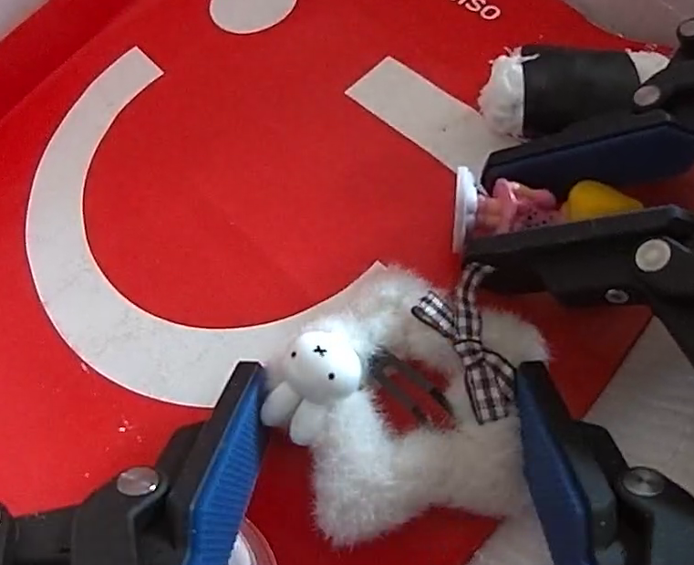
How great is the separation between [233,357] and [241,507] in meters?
0.04

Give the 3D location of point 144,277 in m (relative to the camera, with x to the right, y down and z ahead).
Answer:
(-0.047, 0.000, 0.125)

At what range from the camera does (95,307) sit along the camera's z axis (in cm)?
12.3

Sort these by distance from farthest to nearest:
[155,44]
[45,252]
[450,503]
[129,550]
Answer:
[155,44]
[45,252]
[450,503]
[129,550]

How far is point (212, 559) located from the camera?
67 mm

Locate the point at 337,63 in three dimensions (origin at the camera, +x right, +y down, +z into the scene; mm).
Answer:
(-3, -60, 147)

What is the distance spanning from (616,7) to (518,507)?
0.14 m

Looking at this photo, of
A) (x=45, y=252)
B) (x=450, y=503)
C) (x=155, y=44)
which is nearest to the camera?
(x=450, y=503)

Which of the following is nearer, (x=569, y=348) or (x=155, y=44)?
(x=569, y=348)

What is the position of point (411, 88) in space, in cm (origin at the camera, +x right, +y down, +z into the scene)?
(1.7, -5.1, 14.2)

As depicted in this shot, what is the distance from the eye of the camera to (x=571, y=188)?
0.371ft

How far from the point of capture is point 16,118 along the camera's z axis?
0.14 meters

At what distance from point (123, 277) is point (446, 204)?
3.07 inches

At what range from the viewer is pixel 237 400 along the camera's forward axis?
9.3 cm

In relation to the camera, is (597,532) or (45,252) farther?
(45,252)

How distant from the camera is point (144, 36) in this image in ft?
0.50

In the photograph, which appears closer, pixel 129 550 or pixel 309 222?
pixel 129 550

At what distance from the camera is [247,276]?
0.12 m

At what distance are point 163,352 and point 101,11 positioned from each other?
109 millimetres

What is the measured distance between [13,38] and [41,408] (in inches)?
4.05

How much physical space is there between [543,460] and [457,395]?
2.5 centimetres

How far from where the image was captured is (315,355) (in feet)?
0.32

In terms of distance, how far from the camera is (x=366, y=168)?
133mm
